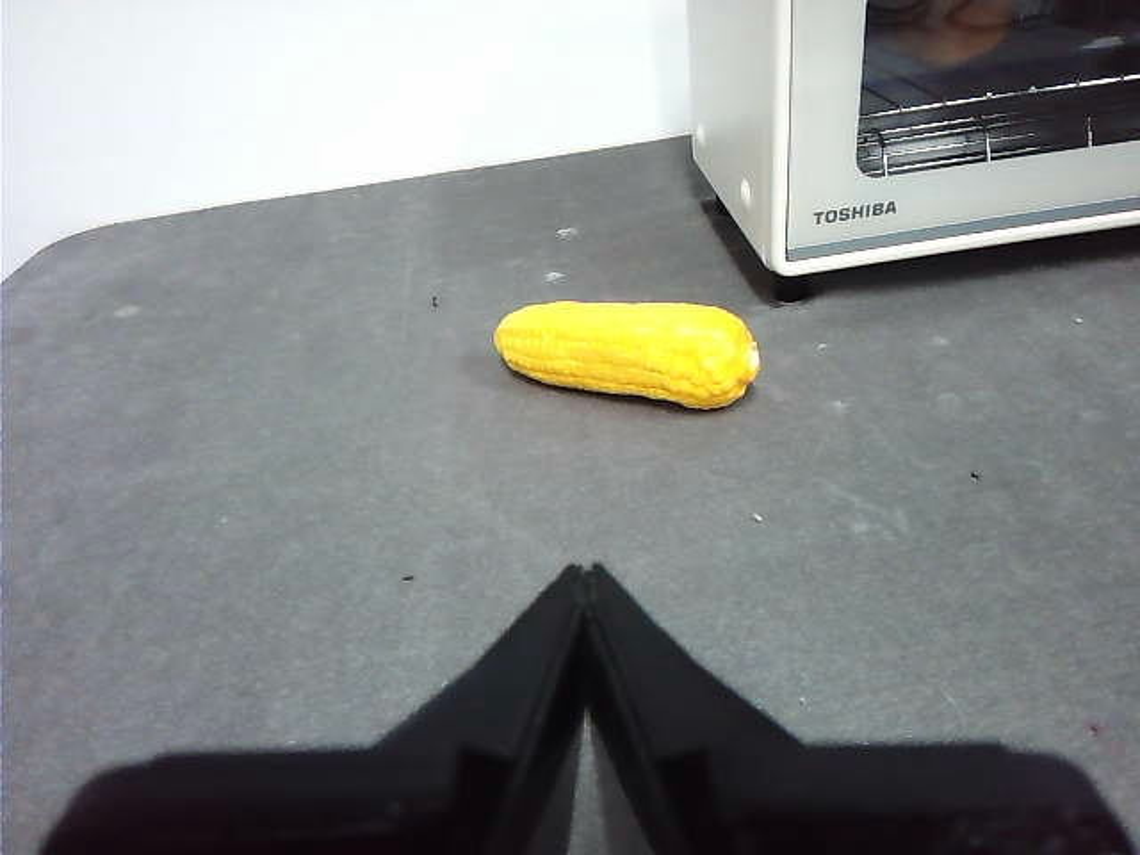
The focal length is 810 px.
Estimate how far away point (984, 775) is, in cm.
5.4
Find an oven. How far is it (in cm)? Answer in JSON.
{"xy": [927, 125], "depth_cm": 37.4}
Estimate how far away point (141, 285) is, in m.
0.58
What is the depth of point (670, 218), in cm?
56.7
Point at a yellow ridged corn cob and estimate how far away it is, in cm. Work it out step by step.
Pixel: (627, 350)
Endpoints: (622, 396), (633, 303)
Apparent span = √((633 - 622)² + (396 - 303)²) = 94 px
True span ≈ 4.3 cm
Distance from the camera = focal length · true span / apparent span = 810 · 4.3 / 94 = 37.1 cm
